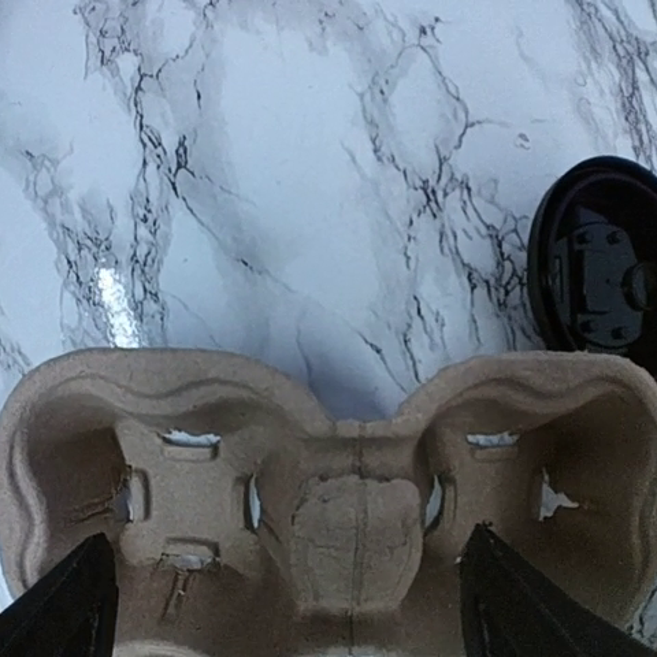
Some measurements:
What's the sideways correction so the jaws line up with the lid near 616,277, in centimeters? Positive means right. +12.8
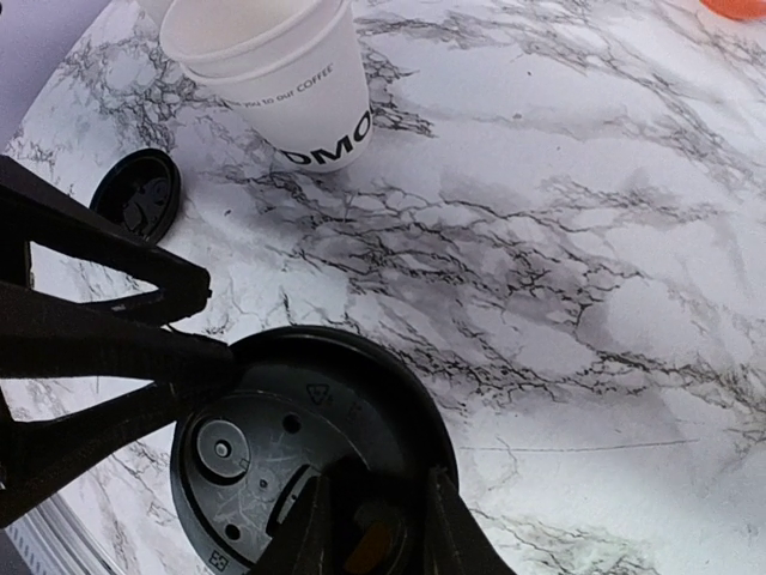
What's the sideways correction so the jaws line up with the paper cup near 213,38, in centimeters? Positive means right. -6.5
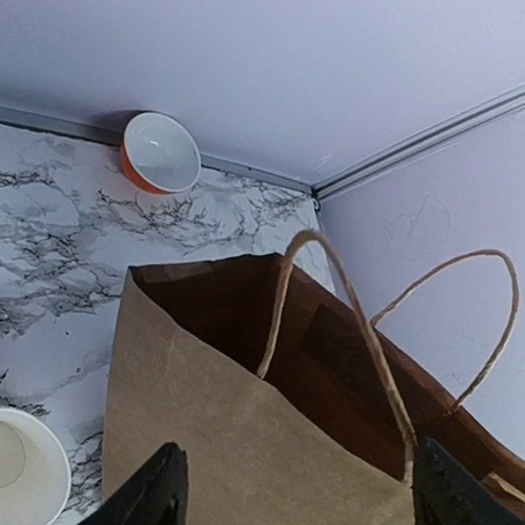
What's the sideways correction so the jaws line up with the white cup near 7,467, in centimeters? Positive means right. -25.4
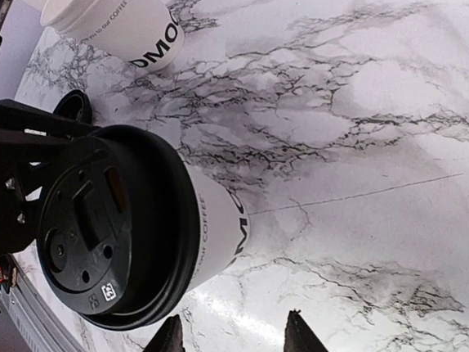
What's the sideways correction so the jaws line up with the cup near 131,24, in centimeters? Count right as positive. -8.3
